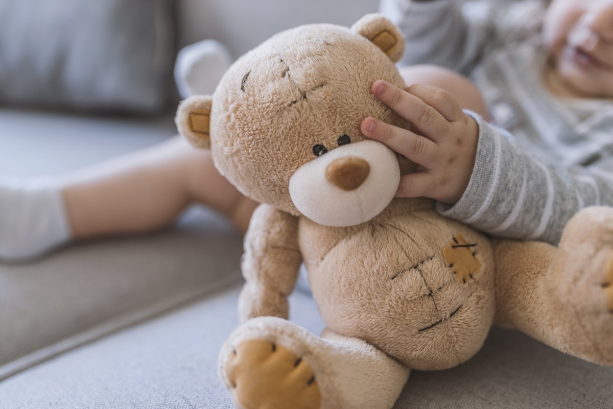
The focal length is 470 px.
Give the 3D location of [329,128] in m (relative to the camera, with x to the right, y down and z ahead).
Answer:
(0.02, -0.06, 0.37)

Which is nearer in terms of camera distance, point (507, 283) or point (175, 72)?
point (507, 283)

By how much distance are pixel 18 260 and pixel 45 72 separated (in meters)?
0.59

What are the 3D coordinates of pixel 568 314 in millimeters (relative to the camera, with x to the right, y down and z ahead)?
(198, 83, 357)

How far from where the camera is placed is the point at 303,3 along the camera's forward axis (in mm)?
944

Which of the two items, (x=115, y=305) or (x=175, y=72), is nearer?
(x=115, y=305)

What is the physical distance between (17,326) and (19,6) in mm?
852

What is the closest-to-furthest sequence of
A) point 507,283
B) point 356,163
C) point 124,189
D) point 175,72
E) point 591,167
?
1. point 356,163
2. point 507,283
3. point 591,167
4. point 124,189
5. point 175,72

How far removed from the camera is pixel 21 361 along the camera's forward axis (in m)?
0.59

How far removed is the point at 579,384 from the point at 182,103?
446 mm

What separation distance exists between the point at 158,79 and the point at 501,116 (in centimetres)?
74

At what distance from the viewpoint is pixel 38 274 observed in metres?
0.68

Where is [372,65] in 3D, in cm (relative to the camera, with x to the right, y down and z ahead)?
(6, -12, 39)

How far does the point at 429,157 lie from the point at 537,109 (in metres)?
0.46

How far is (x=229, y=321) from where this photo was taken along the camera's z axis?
0.60 m

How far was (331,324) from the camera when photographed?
1.37 feet

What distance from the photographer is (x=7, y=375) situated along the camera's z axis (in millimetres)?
569

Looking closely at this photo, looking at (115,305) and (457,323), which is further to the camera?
(115,305)

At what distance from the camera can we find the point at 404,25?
797 mm

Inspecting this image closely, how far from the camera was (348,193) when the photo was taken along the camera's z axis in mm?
351

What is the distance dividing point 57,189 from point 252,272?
0.45 m

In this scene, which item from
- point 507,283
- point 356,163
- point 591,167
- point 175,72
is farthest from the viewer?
point 175,72

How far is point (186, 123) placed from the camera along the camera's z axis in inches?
16.7
